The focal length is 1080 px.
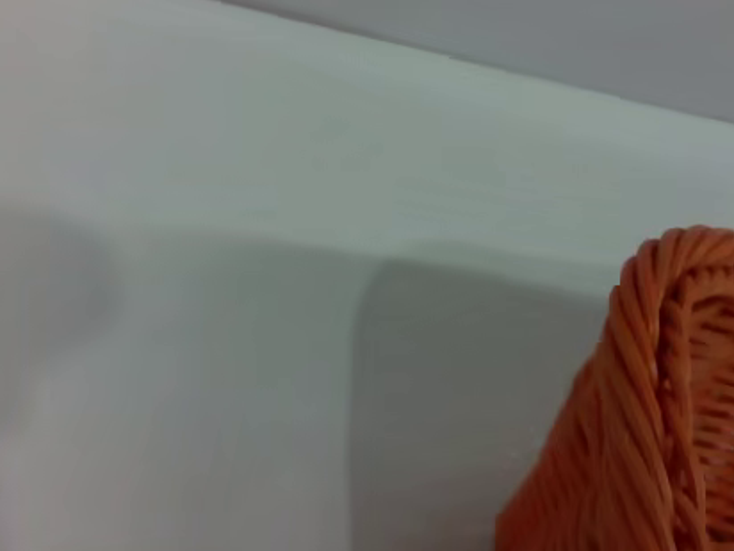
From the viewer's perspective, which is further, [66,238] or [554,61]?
[554,61]

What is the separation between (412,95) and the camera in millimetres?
388

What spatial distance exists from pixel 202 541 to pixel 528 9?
0.21 m

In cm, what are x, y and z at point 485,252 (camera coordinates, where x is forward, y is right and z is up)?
(37.5, 4.1, 0.8)

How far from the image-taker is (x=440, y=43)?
1.280 feet

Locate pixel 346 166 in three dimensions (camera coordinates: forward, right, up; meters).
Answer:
(0.363, -0.007, 0.036)

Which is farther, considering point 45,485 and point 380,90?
point 380,90

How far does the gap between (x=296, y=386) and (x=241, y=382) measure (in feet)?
0.06

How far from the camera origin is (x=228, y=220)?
33.3 centimetres

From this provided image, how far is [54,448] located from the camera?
28.0cm

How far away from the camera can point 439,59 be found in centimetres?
39.8

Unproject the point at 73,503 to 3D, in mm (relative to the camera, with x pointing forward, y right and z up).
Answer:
(277, -74, -57)

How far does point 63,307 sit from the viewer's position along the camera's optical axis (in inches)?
11.69

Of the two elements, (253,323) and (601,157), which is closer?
(253,323)

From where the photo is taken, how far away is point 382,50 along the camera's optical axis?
38.8 cm

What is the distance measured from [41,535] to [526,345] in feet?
0.55

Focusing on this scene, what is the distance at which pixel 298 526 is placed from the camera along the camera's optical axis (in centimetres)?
30.0

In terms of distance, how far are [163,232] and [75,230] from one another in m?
0.03

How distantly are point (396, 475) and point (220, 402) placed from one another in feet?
0.19

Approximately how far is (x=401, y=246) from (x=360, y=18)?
0.08m

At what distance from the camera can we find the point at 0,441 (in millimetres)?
275
